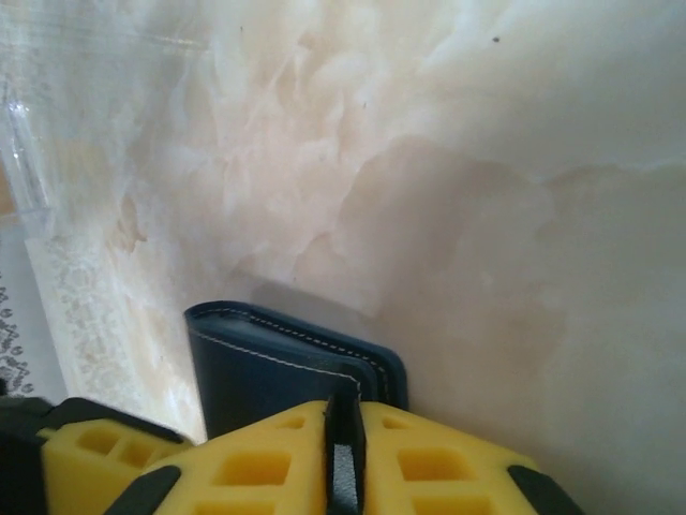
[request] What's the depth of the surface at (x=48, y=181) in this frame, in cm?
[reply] It's roughly 35.9 cm from the lens.
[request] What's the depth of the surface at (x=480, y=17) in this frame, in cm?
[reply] It's roughly 6.4 cm from the lens.
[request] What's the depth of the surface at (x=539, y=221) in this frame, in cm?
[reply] It's roughly 6.4 cm from the lens.
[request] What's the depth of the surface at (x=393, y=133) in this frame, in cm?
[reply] It's roughly 8.1 cm from the lens.
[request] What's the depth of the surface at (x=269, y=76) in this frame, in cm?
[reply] It's roughly 10.5 cm from the lens.
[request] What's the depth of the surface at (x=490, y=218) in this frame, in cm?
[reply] It's roughly 7.0 cm from the lens.
